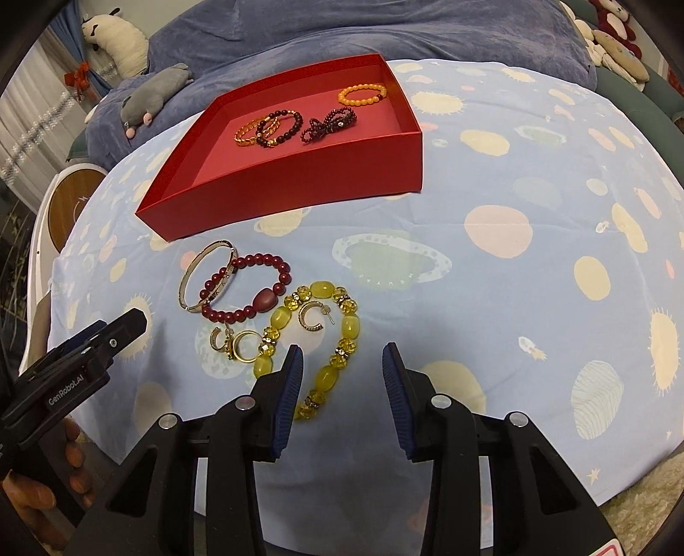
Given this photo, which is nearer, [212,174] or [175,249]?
[175,249]

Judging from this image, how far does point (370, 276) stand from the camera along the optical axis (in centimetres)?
15.7

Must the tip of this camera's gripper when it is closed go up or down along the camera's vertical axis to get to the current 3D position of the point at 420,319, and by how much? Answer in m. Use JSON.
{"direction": "up", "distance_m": 0.019}

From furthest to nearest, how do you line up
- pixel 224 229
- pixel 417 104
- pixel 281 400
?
pixel 417 104, pixel 224 229, pixel 281 400

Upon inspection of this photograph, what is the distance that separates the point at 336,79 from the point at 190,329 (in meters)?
0.345

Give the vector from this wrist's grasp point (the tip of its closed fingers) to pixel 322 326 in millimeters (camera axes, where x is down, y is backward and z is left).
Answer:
(-15, -20, 13)

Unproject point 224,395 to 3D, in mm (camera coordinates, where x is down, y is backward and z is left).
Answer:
(67, -143, 74)

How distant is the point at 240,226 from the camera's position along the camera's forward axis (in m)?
0.200

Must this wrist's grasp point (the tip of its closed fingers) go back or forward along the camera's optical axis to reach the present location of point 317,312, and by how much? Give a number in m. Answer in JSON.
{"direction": "forward", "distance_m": 0.025}

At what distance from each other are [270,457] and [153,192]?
25.4 cm

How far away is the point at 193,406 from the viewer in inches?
5.62

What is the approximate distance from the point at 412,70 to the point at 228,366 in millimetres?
442

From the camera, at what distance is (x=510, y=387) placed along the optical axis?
111 millimetres

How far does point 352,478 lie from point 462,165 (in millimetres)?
227

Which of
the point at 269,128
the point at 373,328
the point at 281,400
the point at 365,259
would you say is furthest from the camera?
the point at 269,128

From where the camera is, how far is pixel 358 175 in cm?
16.4

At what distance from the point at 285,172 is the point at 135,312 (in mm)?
140

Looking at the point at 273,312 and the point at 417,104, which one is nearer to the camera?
the point at 273,312

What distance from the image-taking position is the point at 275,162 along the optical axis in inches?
5.93

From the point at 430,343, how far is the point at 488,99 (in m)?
0.306

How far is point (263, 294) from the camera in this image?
16.1 centimetres

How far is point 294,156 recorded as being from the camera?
148 millimetres

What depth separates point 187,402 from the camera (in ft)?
0.475

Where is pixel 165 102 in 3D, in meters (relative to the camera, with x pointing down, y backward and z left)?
(-0.829, -0.756, 0.795)

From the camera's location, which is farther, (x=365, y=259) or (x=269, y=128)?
(x=269, y=128)

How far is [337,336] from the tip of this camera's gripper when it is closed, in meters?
0.019

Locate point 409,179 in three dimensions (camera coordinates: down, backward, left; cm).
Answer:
(-7.3, -16.5, -4.5)
